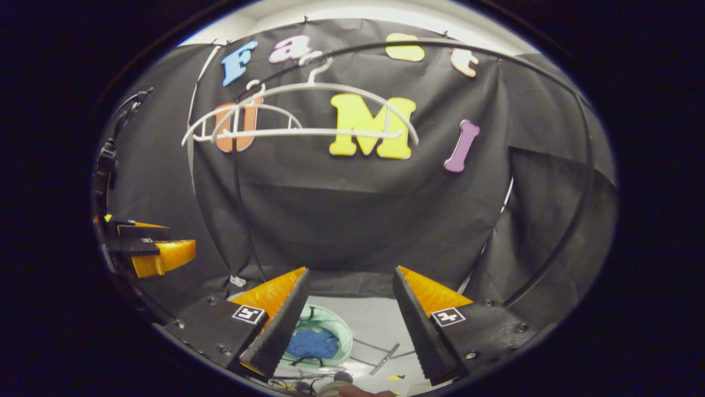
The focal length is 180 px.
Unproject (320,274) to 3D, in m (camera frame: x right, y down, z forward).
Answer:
(-0.220, 0.529, 1.064)

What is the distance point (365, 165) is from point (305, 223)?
0.437 meters

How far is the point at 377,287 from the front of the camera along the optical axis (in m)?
1.106

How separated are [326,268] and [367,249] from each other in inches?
12.13

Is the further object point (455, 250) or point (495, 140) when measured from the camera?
point (455, 250)

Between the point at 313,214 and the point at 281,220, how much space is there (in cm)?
16.9

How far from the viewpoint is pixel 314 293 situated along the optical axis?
102.5 centimetres

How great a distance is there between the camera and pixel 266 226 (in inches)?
32.56

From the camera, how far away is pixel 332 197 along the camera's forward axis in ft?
2.670

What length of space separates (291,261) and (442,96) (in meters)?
1.264

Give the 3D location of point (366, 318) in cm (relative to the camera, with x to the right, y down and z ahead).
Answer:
(7.7, 79.7, 86.1)

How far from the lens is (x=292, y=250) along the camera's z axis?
0.925 m

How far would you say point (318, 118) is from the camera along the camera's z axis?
65.3 centimetres

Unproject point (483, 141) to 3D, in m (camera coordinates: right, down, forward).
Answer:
(0.641, -0.342, 0.649)

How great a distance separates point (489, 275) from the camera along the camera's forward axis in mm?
709

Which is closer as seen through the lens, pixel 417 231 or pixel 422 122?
pixel 422 122

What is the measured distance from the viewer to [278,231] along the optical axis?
85.6cm

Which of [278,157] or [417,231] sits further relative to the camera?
[417,231]

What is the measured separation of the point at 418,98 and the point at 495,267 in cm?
105.2

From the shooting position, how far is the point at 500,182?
28.06 inches

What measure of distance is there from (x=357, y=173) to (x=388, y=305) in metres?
0.954
